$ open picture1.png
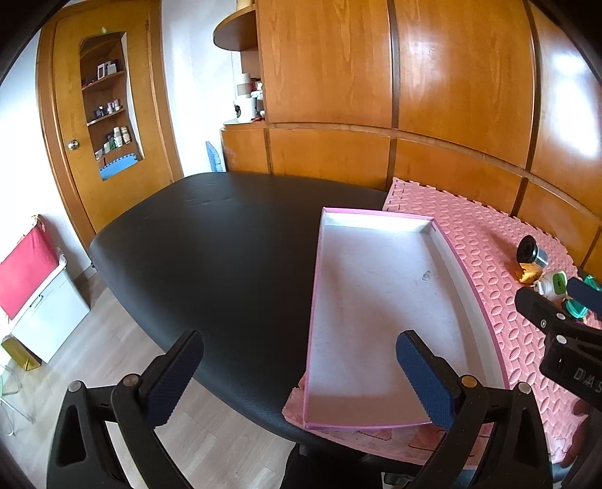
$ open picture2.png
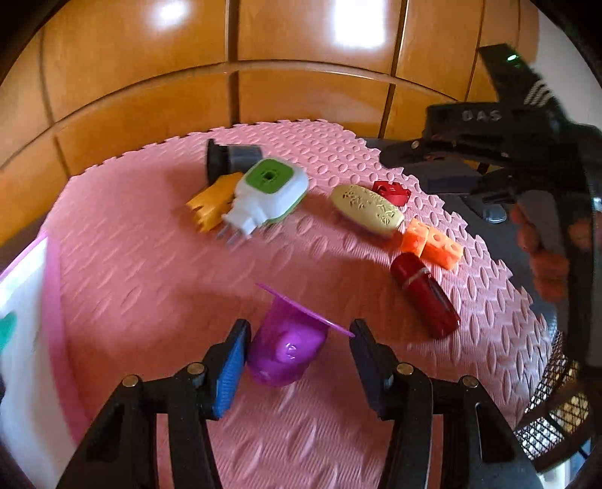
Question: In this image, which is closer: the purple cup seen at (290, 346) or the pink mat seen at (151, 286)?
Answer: purple cup

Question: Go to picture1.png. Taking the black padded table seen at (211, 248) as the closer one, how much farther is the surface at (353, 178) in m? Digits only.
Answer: 0.212

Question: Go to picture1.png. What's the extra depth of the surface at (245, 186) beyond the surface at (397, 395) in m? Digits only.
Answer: 0.469

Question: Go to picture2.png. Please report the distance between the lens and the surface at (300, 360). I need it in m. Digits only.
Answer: 0.104

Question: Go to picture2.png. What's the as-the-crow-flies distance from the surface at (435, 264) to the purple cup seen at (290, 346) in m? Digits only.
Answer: 0.165

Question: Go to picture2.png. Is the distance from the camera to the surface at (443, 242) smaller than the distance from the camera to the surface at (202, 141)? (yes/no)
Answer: yes

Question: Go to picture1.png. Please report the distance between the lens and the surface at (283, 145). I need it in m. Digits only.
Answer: 0.644

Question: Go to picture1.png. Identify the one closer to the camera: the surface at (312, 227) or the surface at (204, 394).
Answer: surface at (312, 227)

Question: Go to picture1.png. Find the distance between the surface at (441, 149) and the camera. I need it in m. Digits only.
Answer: 0.440

